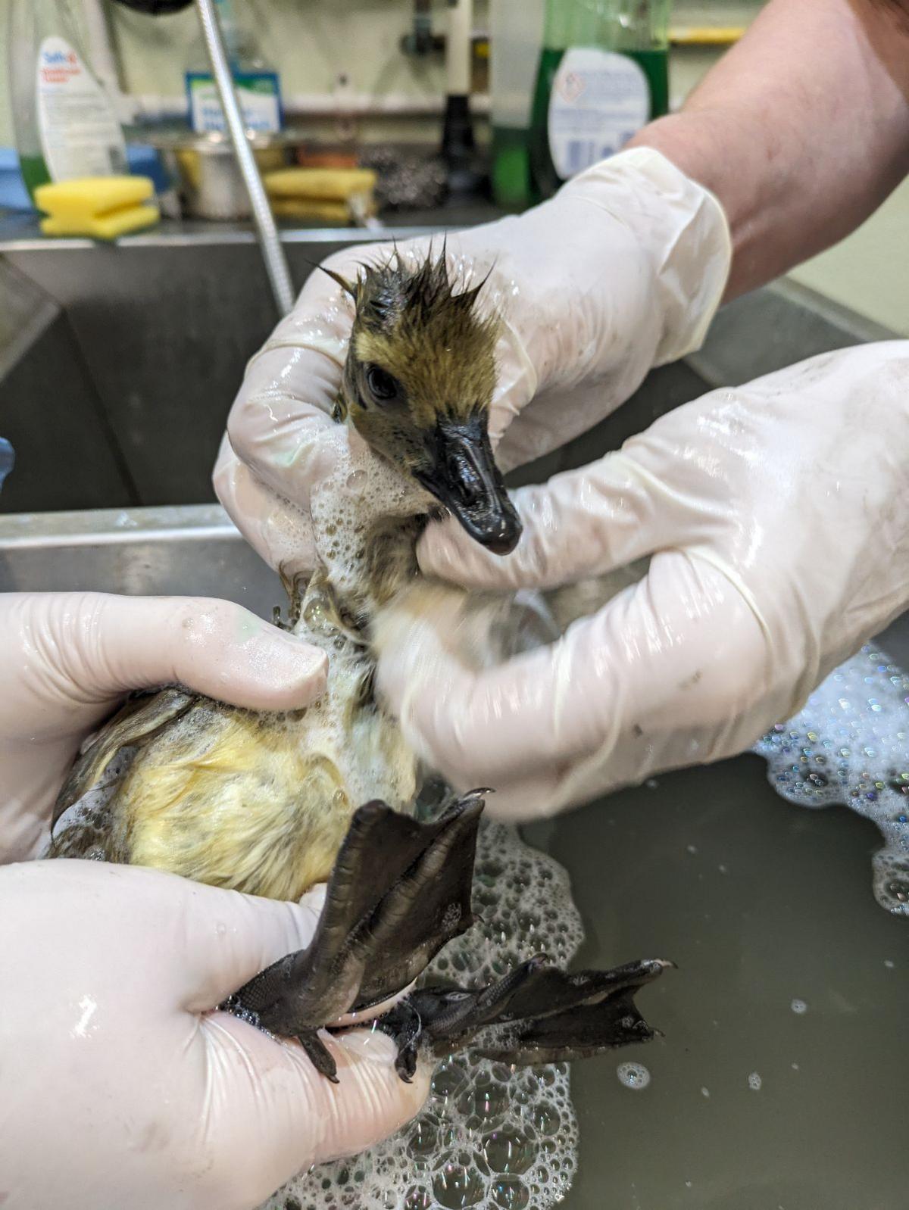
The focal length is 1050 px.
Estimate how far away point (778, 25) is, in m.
0.784
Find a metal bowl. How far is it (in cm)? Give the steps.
Position in the image: (218, 171)
Endpoints: (173, 177), (289, 159)
Apparent span = √((289 - 173)² + (177 - 159)²) = 117 px
True span ≈ 12.0 cm
Distance = focal length · true span / apparent span = 1050 · 12.0 / 117 = 107.7 cm
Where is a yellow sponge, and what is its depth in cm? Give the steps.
Position in the image: (97, 206)
Endpoints: (39, 208), (155, 204)
Apparent span = √((155 - 39)² + (208 - 204)²) = 116 px
True span ≈ 11.0 cm
Distance = focal length · true span / apparent span = 1050 · 11.0 / 116 = 99.6 cm
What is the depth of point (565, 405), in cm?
72.4
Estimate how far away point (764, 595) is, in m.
0.485
